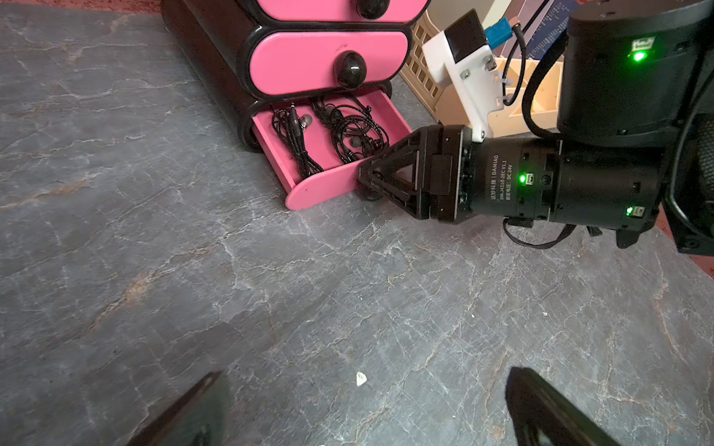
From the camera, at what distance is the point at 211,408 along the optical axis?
0.087 metres

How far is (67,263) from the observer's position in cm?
20.7

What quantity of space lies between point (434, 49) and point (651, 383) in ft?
1.283

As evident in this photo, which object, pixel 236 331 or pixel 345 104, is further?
pixel 345 104

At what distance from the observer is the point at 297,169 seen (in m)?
0.293

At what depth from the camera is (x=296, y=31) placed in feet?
0.751

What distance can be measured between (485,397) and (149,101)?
0.409 meters

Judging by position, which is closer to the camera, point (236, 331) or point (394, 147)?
point (236, 331)

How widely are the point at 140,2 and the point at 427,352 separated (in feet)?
1.721

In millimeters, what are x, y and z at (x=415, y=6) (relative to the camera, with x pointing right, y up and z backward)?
(58, 196, -277)

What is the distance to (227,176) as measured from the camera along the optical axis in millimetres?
283

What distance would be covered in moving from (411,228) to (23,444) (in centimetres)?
29.8

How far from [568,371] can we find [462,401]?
0.425ft

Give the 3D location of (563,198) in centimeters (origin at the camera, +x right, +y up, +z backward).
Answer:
(13.2, 1.5, -18.1)

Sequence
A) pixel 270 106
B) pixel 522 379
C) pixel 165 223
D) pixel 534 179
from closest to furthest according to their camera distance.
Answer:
pixel 522 379, pixel 534 179, pixel 165 223, pixel 270 106

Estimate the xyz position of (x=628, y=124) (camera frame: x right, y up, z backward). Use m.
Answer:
(0.139, 0.047, -0.142)

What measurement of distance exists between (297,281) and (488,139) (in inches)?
7.29

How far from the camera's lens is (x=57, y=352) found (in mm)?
182

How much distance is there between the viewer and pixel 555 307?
1.042 feet

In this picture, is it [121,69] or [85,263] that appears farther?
[121,69]

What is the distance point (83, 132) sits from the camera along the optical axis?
0.264 meters

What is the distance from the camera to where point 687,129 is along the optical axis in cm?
13.5

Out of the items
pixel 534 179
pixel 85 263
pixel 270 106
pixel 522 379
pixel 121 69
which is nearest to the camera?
pixel 522 379
